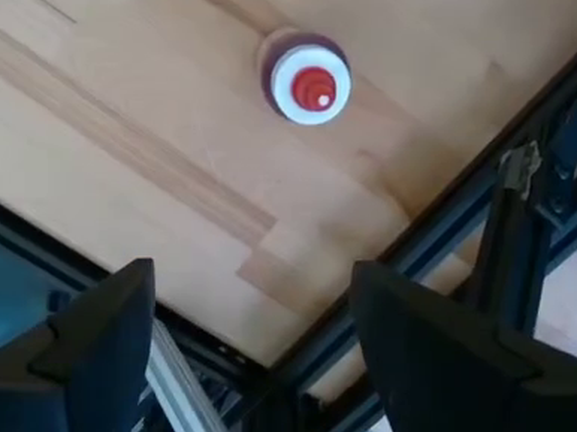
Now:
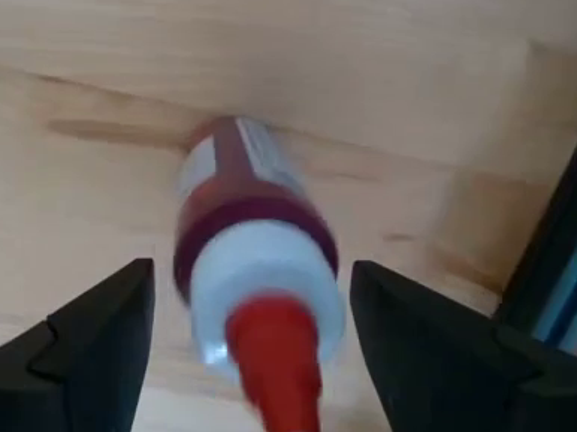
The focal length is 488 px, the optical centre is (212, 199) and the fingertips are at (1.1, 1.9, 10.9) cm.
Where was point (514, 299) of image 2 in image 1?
[418, 225]
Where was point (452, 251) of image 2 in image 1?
[393, 178]
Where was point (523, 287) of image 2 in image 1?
[425, 218]
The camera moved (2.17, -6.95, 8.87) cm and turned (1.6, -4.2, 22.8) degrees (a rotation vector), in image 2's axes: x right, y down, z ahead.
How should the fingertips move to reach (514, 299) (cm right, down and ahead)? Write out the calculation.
Same point in image 1: (418, 225)
Lens distortion: small
With the camera's turn undone = (418, 225) rotated by (-1.6, 4.2, -22.8) degrees = (457, 148)
Shift in y = 148 - 299 = -151 px
Pixels from centre = 148 - 199 = -51 px
Depth = (focal length * move down - pixels from centre * move ahead) / shift = (488 * (-6.95) - (-51) * 8.87) / (-151) = (-3391.6 - (-452.37)) / (-151) = -2939.23 / (-151) = 19.5 cm
Right of the camera = (x - centre x) * depth / focal length = (514 - 212) * 19.5 / 488 = 12.1 cm
Down from the camera = (y - centre y) * depth / focal length = (299 - 199) * 19.5 / 488 = 4.0 cm
From the fingertips = (right, down, depth) - fingertips = (12.1, 4.0, 19.5) - (1.1, 1.9, 10.9) = (11.0, 2.1, 8.6) cm
Between the fingers? no
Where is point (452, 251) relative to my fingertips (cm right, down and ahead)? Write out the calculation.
Same point in image 1: (393, 178)
Lens distortion: small
With the camera's turn undone = (393, 178) rotated by (-1.6, 4.2, -22.8) degrees = (413, 113)
Shift in y = 113 - 251 = -138 px
Pixels from centre = 113 - 199 = -86 px
Depth = (focal length * move down - pixels from centre * move ahead) / shift = (488 * (-6.95) - (-86) * 8.87) / (-138) = (-3391.6 - (-762.82)) / (-138) = -2628.78 / (-138) = 19.0 cm
Right of the camera = (x - centre x) * depth / focal length = (452 - 212) * 19.0 / 488 = 9.3 cm
Down from the camera = (y - centre y) * depth / focal length = (251 - 199) * 19.0 / 488 = 2.0 cm
From the fingertips = (right, down, depth) - fingertips = (9.3, 2.0, 19.0) - (1.1, 1.9, 10.9) = (8.2, 0.1, 8.1) cm
Between the fingers? no
